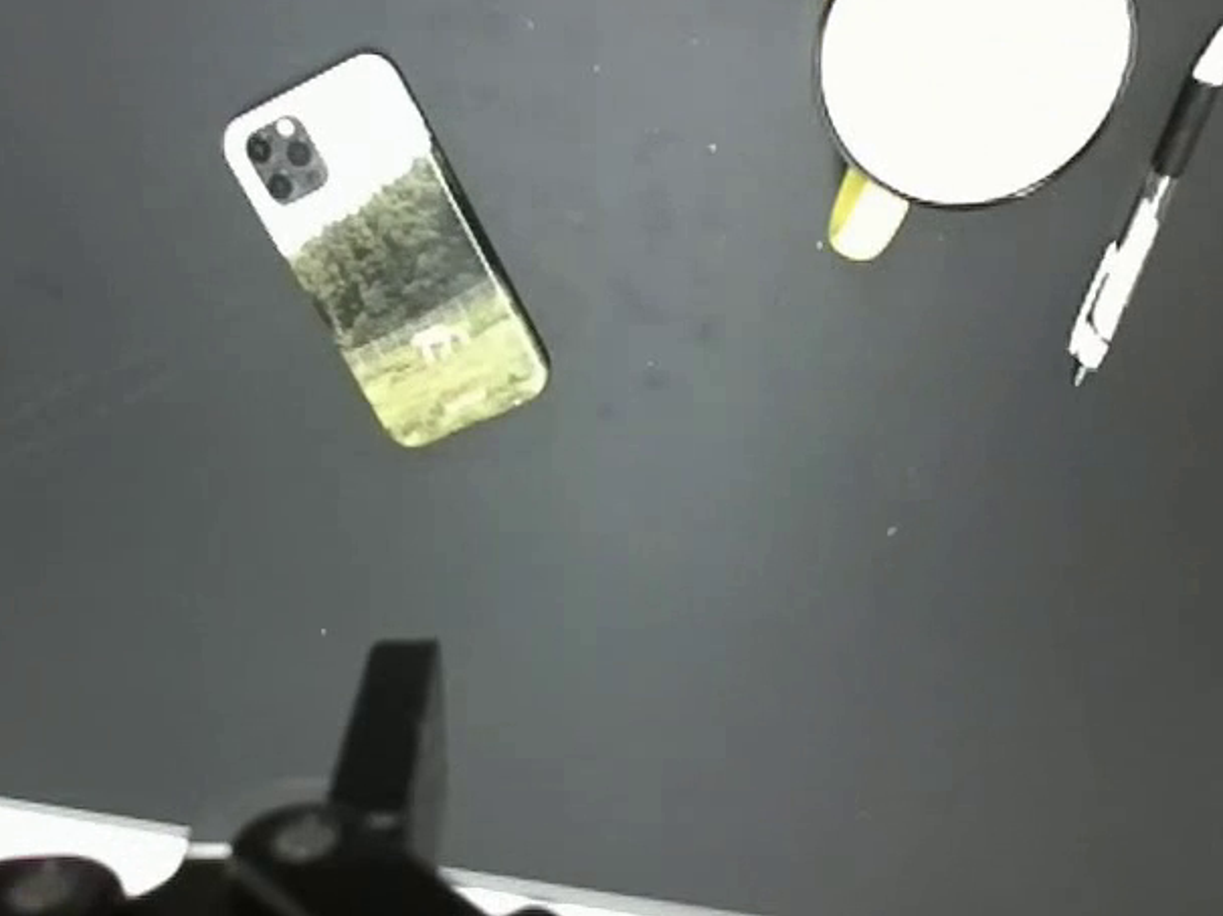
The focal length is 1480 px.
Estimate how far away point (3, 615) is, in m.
0.695
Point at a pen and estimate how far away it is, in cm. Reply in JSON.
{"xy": [1090, 340], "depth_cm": 58.0}
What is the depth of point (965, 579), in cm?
63.7
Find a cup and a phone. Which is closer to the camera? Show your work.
Cup: at (973, 27), depth ~ 45.0 cm
Phone: at (334, 158), depth ~ 57.4 cm
Comparison: 45.0 < 57.4
Answer: cup
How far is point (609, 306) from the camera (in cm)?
59.5
